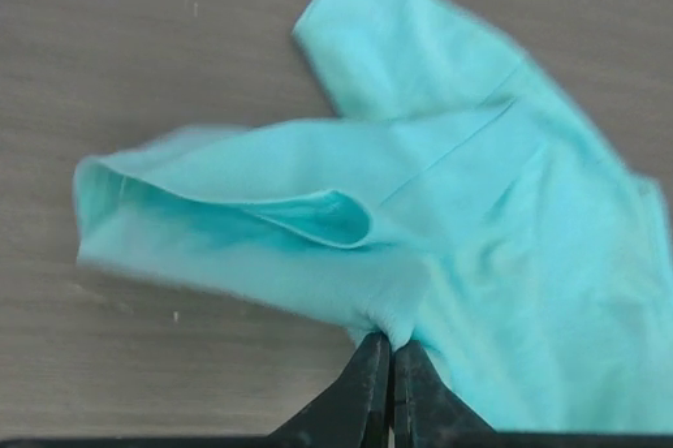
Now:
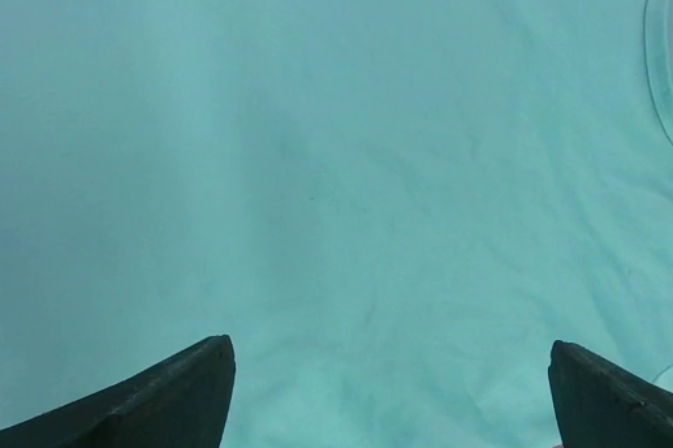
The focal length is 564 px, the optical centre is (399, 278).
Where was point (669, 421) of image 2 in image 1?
on the gripper
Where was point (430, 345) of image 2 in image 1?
out of view
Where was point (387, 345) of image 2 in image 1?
out of view
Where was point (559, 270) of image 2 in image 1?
out of view
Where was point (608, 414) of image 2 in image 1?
on the gripper
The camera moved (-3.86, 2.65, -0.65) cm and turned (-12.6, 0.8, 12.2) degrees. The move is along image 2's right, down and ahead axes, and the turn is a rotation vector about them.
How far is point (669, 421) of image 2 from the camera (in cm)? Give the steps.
In image 1: it moves with the camera, so can't triangulate
Estimated depth ~ 8.8 cm
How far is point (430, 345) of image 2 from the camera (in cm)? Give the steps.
In image 1: out of view, so can't triangulate
Estimated depth ~ 36.2 cm
